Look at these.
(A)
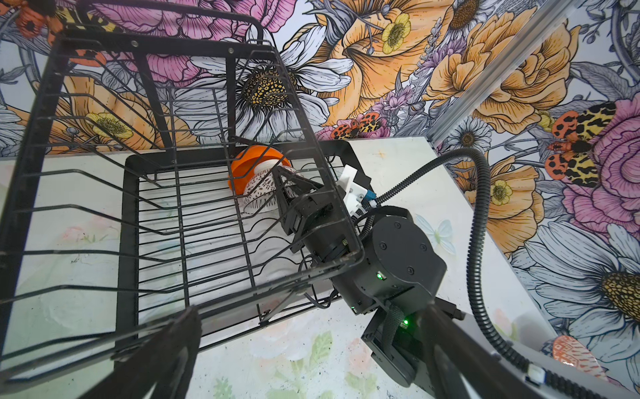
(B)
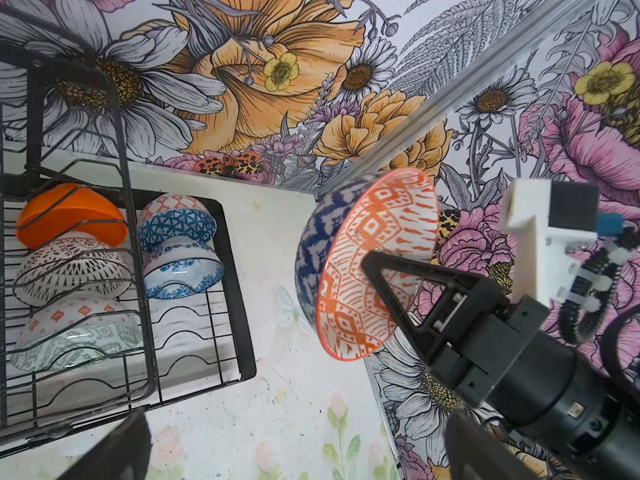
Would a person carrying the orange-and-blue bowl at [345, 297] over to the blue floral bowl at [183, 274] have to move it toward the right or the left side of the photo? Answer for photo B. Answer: Left.
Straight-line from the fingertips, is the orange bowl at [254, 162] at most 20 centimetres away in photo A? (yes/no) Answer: No.
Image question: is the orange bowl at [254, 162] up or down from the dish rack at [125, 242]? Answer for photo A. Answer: Up.
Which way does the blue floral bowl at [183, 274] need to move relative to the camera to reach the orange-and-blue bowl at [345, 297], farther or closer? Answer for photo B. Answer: Closer.
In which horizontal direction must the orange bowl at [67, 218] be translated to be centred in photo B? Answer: Right.
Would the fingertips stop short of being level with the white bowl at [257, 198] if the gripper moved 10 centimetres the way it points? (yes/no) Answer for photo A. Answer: Yes.
